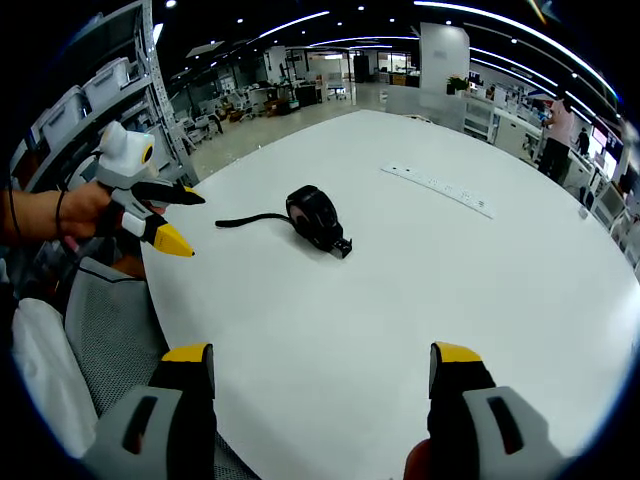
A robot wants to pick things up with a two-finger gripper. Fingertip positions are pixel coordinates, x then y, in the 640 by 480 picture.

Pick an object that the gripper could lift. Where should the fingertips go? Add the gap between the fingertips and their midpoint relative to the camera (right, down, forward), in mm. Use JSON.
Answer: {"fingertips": [[284, 219], [342, 206]], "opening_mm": 89, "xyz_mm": [-15, -52, 313]}

